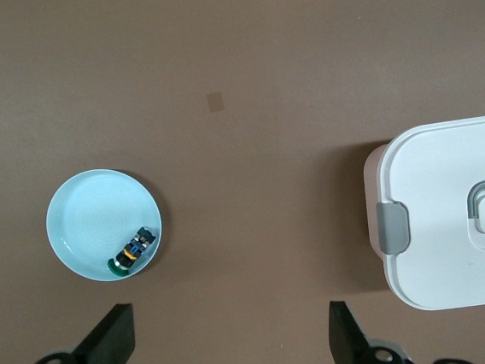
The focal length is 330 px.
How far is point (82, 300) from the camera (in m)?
0.564
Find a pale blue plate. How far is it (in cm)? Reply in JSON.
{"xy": [99, 208], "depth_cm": 54.7}
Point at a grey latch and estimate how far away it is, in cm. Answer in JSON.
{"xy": [393, 220], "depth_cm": 39.9}
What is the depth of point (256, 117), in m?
0.537
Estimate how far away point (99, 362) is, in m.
0.117
